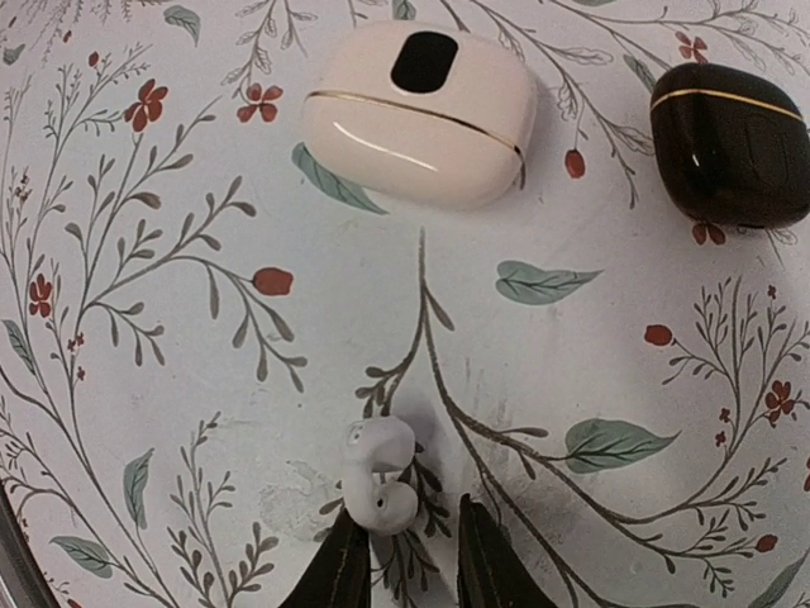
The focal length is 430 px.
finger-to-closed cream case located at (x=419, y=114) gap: 4 inches
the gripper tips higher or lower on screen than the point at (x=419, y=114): lower
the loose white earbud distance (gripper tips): 1 inch
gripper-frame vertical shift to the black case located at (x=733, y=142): 3 inches up
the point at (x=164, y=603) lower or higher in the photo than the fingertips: lower
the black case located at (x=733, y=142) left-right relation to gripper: right
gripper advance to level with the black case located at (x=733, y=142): 1 inch
